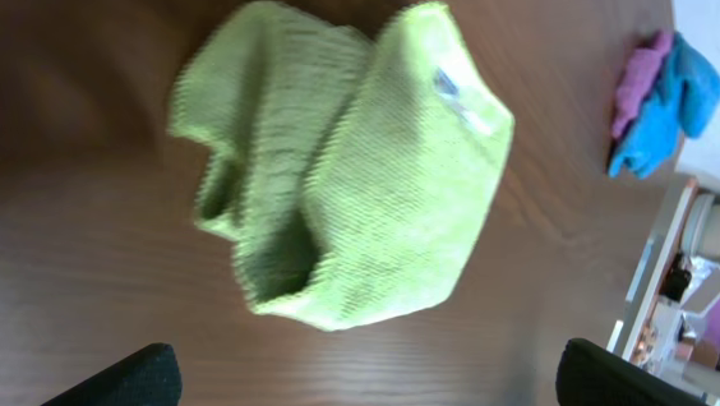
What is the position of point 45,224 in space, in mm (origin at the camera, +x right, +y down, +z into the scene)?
(-94, 6, 122)

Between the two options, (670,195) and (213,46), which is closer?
(213,46)

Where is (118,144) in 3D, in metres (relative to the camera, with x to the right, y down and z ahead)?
(-0.077, -0.018, 0.131)

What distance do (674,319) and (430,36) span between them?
1363 millimetres

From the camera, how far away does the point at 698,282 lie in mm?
1135

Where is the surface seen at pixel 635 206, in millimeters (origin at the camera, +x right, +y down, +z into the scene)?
(466, 6, 695)

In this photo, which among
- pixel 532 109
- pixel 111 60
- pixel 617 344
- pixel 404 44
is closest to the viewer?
pixel 111 60

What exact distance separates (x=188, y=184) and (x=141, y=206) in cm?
1.8

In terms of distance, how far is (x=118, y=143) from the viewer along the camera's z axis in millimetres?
131

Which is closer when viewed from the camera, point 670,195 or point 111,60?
point 111,60

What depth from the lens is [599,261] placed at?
0.62 m

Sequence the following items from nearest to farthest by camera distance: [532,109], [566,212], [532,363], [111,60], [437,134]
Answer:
[111,60], [437,134], [532,109], [566,212], [532,363]

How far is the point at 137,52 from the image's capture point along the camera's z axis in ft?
0.42

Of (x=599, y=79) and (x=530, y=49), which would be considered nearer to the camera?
(x=530, y=49)

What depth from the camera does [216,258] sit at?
166mm

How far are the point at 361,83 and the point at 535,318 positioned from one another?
0.43 meters

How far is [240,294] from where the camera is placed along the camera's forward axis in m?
0.18

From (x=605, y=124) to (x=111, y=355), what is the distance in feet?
1.67

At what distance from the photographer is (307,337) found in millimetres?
216

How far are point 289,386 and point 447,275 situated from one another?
10.2 centimetres

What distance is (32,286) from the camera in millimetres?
124

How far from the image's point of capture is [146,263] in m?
0.15

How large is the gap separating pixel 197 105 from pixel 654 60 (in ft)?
1.69
